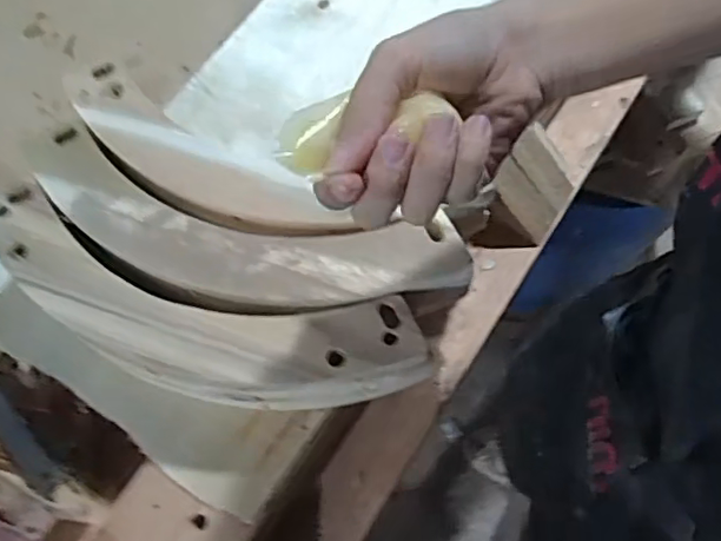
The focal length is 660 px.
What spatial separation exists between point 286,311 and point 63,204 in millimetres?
158

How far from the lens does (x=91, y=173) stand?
43.2cm

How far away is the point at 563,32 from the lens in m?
0.295

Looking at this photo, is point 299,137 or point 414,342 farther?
point 414,342

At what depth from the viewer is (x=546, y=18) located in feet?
0.959

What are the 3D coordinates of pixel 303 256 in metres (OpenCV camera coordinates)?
(-0.033, -0.007, 0.398)

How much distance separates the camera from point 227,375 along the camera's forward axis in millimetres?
370

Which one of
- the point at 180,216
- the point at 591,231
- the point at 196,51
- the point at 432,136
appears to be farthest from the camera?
the point at 591,231

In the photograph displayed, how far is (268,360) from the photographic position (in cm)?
37.1

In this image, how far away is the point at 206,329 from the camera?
14.99 inches

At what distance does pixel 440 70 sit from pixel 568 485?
0.979 feet

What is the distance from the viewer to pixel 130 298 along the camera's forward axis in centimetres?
39.4

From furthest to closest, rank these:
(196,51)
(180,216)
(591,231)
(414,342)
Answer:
(591,231) > (196,51) > (180,216) > (414,342)

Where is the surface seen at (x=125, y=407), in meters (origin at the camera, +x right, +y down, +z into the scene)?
(-0.150, 0.089, 0.427)

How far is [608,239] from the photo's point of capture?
984 millimetres

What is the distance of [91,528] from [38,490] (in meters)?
0.047

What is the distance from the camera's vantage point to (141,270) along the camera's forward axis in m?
0.405

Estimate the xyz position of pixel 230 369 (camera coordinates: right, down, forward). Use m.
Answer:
(-0.072, 0.056, 0.371)

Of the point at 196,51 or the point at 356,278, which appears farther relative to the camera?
the point at 196,51

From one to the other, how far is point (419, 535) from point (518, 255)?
33.00 inches

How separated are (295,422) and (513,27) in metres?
0.258

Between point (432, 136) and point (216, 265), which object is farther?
point (216, 265)

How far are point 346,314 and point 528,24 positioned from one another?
176 mm
